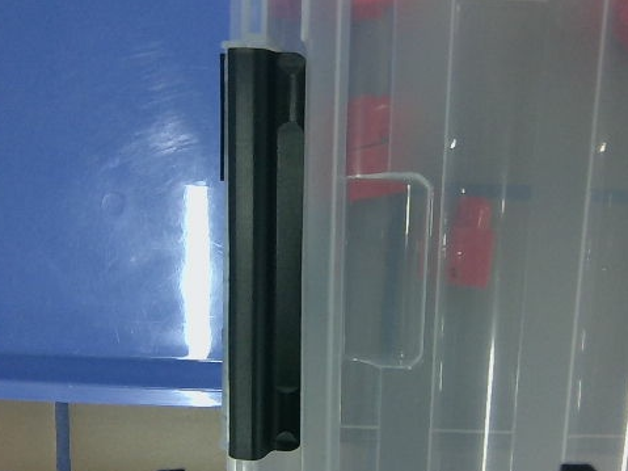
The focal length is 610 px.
Please report the distance between the lens and point <165, 41>. In inches, please. Just the number.
Answer:
15.8
I want to know how far point <79, 378> is from the camera. In inches, please. Just the number.
Answer:
16.3
how far away is point <106, 218> from the camera in this shot
In inches, please. Just the number.
Answer:
16.5
In three-dimensional space, how far apart are point <106, 218> and point <21, 238>, in inches? Just the number.
Answer:
2.4
